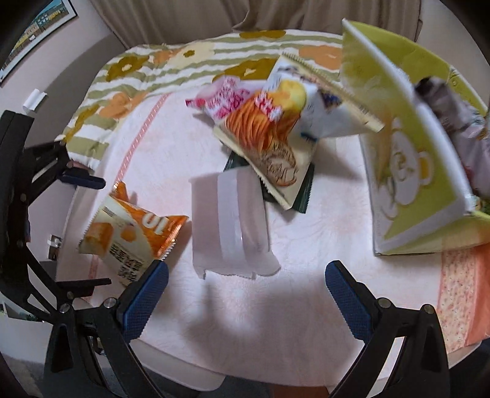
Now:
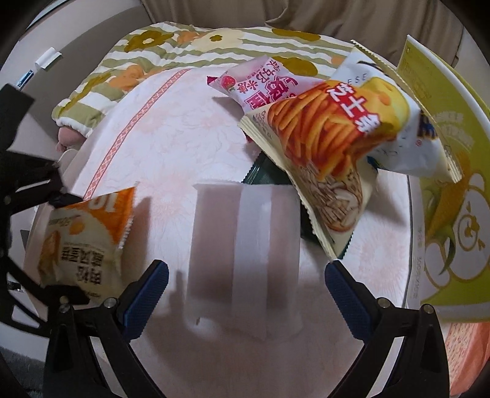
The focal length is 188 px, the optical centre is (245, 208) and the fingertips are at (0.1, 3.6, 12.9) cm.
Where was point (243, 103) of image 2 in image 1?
[213, 117]
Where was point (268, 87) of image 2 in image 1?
[228, 100]
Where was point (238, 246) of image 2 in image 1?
[220, 214]
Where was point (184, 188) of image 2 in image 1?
[183, 185]
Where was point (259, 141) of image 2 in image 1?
[226, 142]
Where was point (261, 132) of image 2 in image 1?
[227, 135]
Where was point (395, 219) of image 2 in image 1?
[350, 176]
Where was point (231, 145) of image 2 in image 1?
[211, 149]
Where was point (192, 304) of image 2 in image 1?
[198, 262]
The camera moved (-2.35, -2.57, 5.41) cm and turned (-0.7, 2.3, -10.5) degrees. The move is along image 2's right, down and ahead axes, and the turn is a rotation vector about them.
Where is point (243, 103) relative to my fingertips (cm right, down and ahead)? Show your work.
In image 1: (213, 117)
Lens distortion: too large to triangulate
Depth by eye ≈ 14.3 cm
Right of the camera ≈ -0.2 cm
Down from the camera ≈ -9.0 cm
Offset = (right, down, depth) - fingertips = (-0.2, -9.0, 14.3) - (0.1, 3.6, 12.9) = (-0.3, -12.6, 1.4) cm
Is that point where the fingertips would close? no
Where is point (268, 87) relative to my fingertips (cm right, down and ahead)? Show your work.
In image 1: (228, 100)
Lens distortion: too large to triangulate
Depth by eye ≈ 13.6 cm
Right of the camera ≈ 1.9 cm
Down from the camera ≈ -10.5 cm
Offset = (right, down, depth) - fingertips = (1.9, -10.5, 13.6) - (0.1, 3.6, 12.9) = (1.8, -14.1, 0.7) cm
Is that point where the fingertips would close? no
